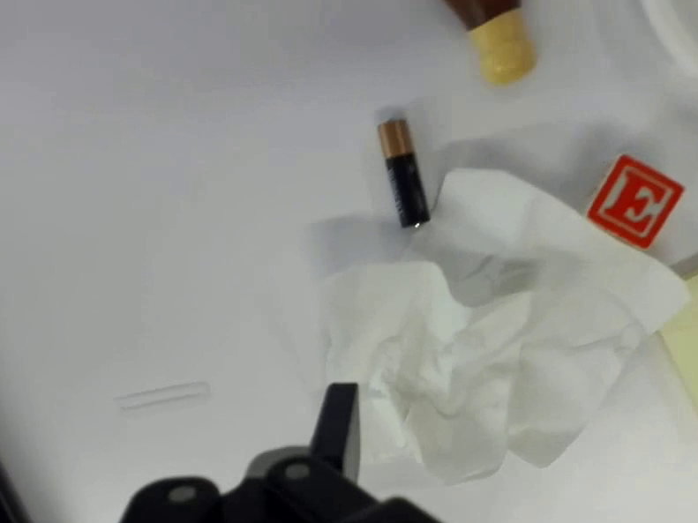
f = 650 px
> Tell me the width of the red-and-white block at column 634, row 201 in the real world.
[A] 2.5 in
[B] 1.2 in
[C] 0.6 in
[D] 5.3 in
B
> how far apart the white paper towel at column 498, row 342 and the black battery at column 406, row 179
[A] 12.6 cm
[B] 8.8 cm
B
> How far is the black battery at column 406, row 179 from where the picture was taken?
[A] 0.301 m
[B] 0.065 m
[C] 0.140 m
A
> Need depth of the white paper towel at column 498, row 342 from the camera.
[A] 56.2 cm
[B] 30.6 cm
B
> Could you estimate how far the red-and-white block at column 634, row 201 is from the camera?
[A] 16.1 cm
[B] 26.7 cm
B
